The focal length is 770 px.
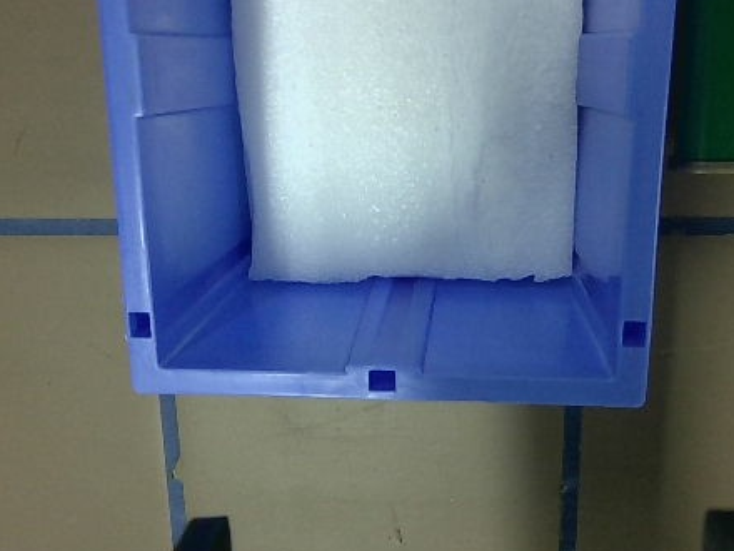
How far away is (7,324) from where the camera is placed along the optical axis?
0.468 meters

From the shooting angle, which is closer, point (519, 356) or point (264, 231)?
point (519, 356)

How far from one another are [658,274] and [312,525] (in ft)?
0.836

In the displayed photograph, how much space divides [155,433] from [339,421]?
11.3 cm

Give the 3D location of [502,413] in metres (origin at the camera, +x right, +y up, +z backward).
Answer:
(0.079, -0.080, -0.449)

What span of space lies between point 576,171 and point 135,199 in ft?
0.682

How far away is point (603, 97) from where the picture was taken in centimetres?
31.0

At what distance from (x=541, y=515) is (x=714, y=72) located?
0.274 m

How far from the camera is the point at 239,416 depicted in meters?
0.468

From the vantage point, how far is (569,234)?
1.267 feet

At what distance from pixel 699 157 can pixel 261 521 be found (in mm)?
331

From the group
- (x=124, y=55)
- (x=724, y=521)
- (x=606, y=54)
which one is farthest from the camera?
(x=606, y=54)

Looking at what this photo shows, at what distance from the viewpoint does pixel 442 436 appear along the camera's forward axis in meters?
0.457

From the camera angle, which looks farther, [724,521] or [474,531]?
[474,531]

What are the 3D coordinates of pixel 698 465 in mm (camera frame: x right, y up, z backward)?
(192, -110, -444)

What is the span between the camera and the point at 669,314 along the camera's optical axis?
423 millimetres

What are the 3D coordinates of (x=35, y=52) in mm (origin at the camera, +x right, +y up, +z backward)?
(-179, 121, -423)

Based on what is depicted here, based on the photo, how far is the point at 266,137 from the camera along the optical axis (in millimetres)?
387

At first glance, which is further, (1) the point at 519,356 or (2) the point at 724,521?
(1) the point at 519,356

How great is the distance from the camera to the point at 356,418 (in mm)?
460

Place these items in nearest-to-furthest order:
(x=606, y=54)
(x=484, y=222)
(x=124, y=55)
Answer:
1. (x=124, y=55)
2. (x=606, y=54)
3. (x=484, y=222)

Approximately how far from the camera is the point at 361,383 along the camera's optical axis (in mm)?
305

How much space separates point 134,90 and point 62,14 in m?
0.166
